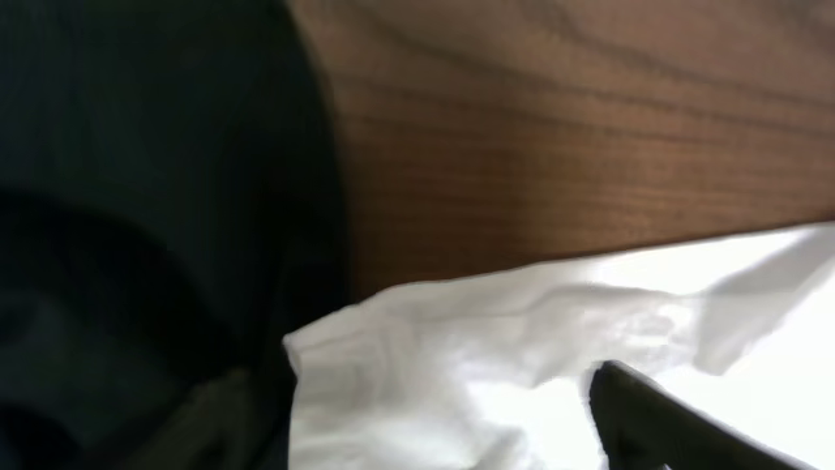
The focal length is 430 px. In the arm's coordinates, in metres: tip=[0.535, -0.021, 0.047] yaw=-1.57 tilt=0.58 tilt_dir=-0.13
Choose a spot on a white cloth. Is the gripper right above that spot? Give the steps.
White cloth: at (441, 370)
Where the gripper would land: (405, 351)
Gap right in the image ≈ 0.013 m
Gap up in the image ≈ -0.006 m
Image right, in the arm's axes = (cos(yaw), sin(yaw)) = (cos(-1.57), sin(-1.57)) = (0.001, -1.000)
Image up, in the arm's axes = (-sin(yaw), cos(yaw)) = (1.000, 0.001)
Move = gap right × image right + gap up × image up = 0.013 × (0.001, -1.000) + (-0.006) × (1.000, 0.001) = (-0.006, -0.013) m
Goal = tip + move = (0.535, -0.021) + (-0.006, -0.013) = (0.529, -0.034) m
Length of the move = √((-0.006)² + (-0.013)²) = 0.014 m
Lined up (within 0.02 m)? 0.014 < 0.02, so yes
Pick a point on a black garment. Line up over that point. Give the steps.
Black garment: at (172, 217)
Where the gripper would land: (405, 351)
Gap right in the image ≈ -0.072 m
Gap up in the image ≈ 0.042 m
Image right, in the arm's axes = (cos(yaw), sin(yaw)) = (cos(-1.57), sin(-1.57)) = (0.001, -1.000)
Image up, in the arm's axes = (-sin(yaw), cos(yaw)) = (1.000, 0.001)
Move = gap right × image right + gap up × image up = -0.072 × (0.001, -1.000) + 0.042 × (1.000, 0.001) = (0.042, 0.072) m
Goal = tip + move = (0.535, -0.021) + (0.042, 0.072) = (0.577, 0.051) m
Length of the move = √(0.042² + 0.072²) = 0.083 m
Lined up to begin with (within 0.02 m)? 0.083 ≥ 0.02, so no
